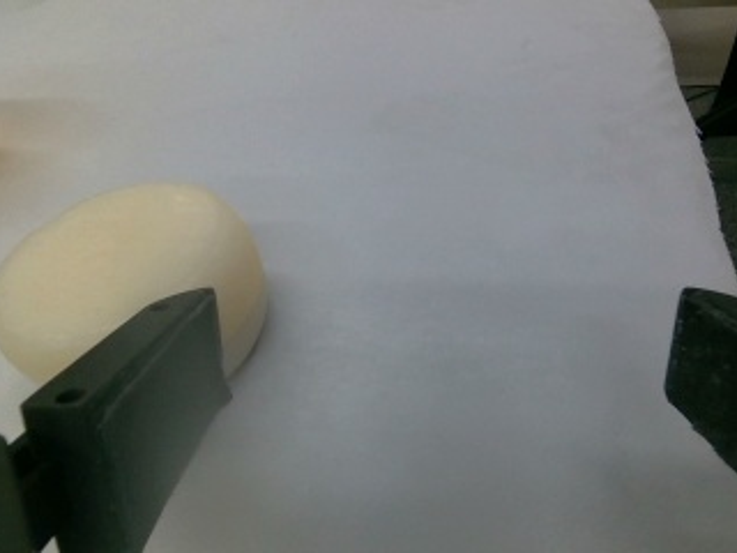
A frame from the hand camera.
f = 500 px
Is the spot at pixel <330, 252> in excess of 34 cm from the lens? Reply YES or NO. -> NO.
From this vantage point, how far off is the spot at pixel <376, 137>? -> 22.4 cm.
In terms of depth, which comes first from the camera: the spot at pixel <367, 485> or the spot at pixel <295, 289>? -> The spot at pixel <367, 485>.
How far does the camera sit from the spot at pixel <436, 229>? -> 17.8 cm.
